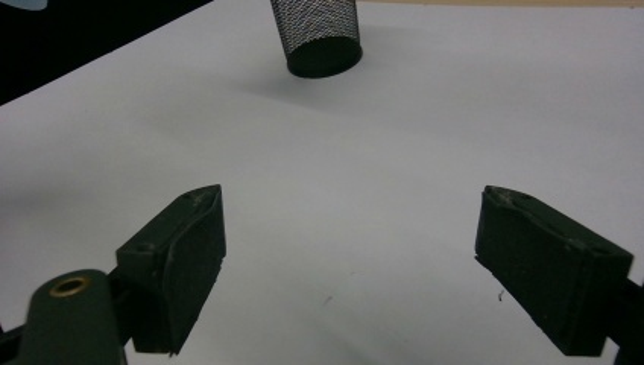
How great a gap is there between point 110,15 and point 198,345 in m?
1.263

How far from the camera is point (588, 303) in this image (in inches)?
2.56

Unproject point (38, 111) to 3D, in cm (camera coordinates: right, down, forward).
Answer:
(-34.9, -8.6, 40.4)

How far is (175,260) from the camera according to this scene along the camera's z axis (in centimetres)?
6.7

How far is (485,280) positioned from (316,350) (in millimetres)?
89

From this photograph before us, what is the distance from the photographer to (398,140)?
9.65 inches

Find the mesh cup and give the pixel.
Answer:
[316,35]

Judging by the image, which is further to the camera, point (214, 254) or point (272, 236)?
point (272, 236)

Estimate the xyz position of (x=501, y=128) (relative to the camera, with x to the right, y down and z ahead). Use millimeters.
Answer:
(128, -38, 233)

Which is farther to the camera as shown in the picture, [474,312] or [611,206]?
[611,206]

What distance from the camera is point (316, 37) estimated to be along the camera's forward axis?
304 mm

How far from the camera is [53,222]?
0.835ft

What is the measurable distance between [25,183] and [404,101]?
34.9 centimetres

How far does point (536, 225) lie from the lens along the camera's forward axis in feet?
0.243

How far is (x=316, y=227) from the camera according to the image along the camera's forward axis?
0.204m

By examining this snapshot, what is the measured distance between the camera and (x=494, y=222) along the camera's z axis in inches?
3.46

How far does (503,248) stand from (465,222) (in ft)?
0.350
